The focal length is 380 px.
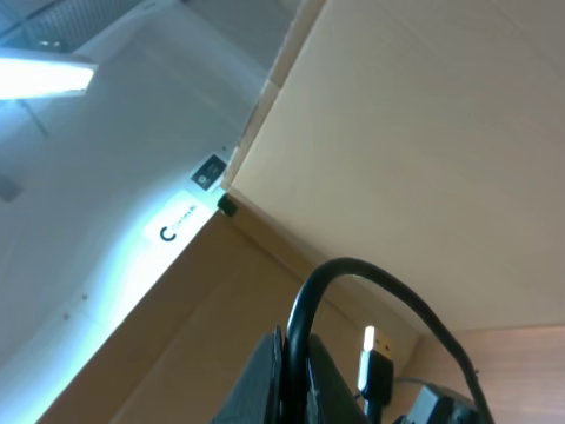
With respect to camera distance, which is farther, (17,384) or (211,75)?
(211,75)

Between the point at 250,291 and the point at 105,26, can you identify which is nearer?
the point at 250,291

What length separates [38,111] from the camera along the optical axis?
2484mm

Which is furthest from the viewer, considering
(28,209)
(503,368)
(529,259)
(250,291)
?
(28,209)

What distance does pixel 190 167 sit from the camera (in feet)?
8.57

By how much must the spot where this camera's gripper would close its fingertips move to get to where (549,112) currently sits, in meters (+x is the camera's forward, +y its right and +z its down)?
(0.386, 0.343, -0.164)

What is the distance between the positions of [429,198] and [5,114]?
8.913ft

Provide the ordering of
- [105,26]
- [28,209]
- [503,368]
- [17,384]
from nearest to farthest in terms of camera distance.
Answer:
[503,368], [17,384], [28,209], [105,26]

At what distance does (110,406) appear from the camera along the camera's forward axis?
947 mm

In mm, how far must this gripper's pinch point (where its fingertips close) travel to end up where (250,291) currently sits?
1044

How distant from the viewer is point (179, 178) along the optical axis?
257.5 centimetres

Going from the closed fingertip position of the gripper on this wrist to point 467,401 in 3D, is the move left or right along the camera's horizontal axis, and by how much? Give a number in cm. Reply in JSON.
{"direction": "right", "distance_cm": 19.5}

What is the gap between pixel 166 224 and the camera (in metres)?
2.47

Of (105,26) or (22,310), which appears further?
(105,26)

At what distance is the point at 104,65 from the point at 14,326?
69.26 inches

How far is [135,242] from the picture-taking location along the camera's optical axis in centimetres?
240.2

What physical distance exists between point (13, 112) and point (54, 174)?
49.4cm

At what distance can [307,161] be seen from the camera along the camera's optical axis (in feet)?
2.82

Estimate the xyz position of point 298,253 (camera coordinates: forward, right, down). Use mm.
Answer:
(1199, 50, 131)

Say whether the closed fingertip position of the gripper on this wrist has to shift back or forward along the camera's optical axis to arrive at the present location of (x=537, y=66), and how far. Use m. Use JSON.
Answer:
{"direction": "forward", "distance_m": 0.355}

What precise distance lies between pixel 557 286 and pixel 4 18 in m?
2.65

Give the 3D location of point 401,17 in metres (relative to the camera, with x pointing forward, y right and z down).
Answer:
(0.504, 0.160, -0.261)

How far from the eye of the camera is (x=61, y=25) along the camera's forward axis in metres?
2.36

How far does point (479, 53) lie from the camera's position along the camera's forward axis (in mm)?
478

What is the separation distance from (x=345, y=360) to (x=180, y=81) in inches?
91.86

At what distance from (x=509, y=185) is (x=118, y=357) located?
3.179 feet

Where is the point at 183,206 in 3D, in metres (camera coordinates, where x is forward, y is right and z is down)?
(2.531, -0.653, -0.035)
